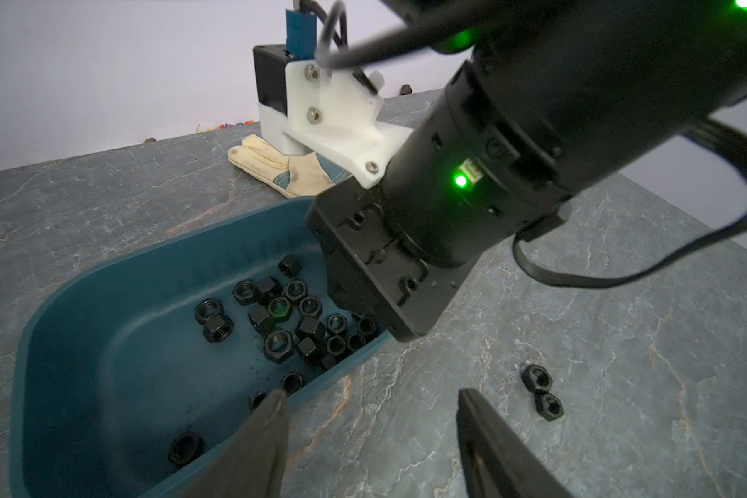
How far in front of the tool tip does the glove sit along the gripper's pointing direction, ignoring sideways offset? 0.313 meters
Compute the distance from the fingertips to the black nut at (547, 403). 0.234 meters
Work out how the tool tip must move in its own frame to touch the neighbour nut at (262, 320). 0.093 meters to the left, 0.077 meters down, 0.127 meters forward
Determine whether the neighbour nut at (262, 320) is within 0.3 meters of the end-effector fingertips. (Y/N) Y
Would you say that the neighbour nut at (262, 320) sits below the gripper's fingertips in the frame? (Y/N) N
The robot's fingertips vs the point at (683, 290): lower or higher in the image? lower
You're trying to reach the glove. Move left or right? left
